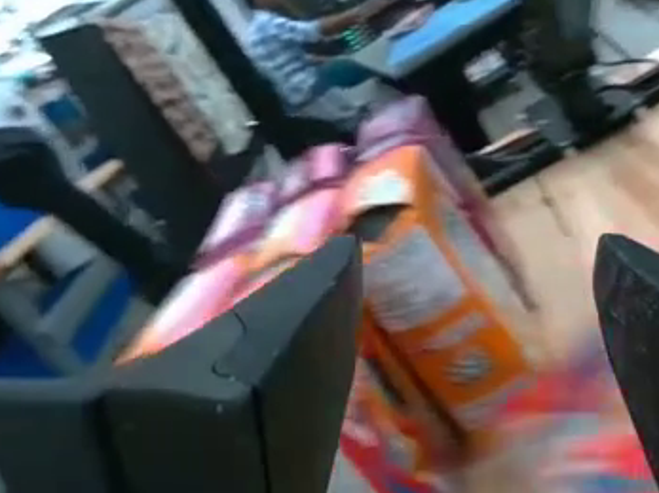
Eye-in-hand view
Please report the left/right offset of the orange box at (443, 306) from the gripper.
It comes to 0.003 m left.
Using the camera on the wrist, should the hand be nudged up or down to point right at the orange box at (443, 306)?
Down from the camera's view.
How much reach is still needed along the approach axis to get level with the orange box at (443, 306)?
0.102 m along the approach axis.
